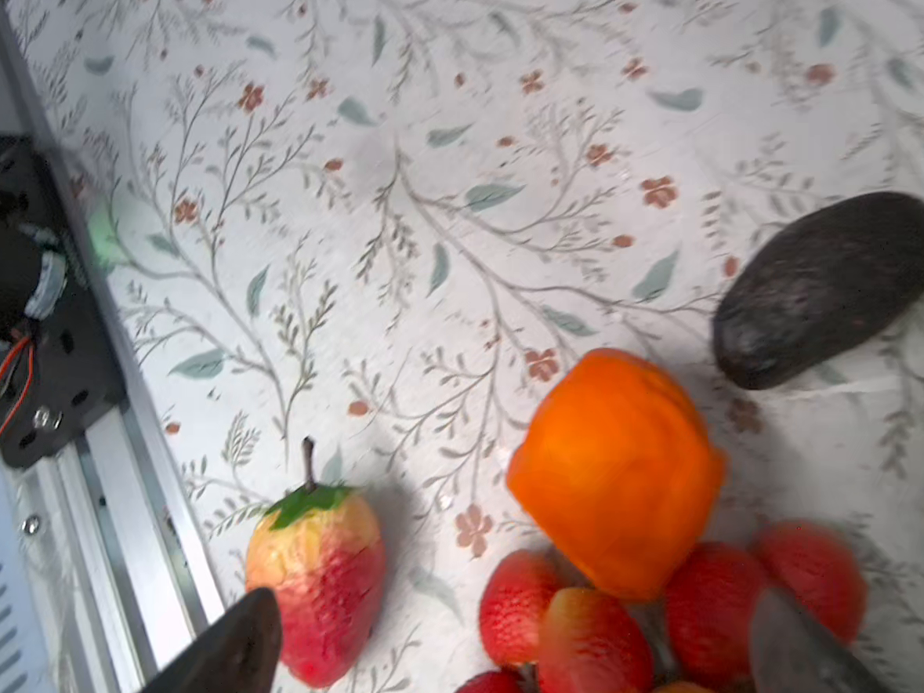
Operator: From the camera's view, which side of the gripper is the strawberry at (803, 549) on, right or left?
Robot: right
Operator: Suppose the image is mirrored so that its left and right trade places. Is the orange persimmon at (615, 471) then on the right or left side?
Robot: left
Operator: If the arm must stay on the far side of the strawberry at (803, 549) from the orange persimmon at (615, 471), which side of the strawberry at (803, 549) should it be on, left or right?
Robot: right
